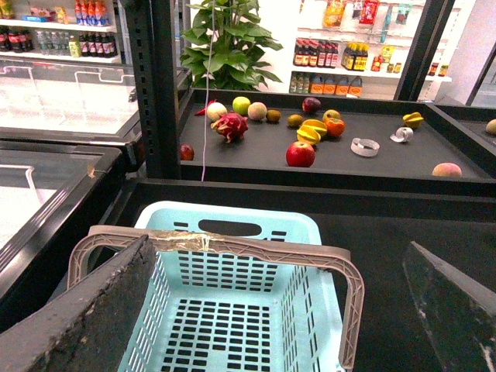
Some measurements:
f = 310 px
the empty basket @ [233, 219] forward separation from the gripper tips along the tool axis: 0.36 metres.
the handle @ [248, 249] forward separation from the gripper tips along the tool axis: 0.14 metres.
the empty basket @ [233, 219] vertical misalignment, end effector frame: Down by 0.24 metres.
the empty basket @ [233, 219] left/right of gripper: Left.
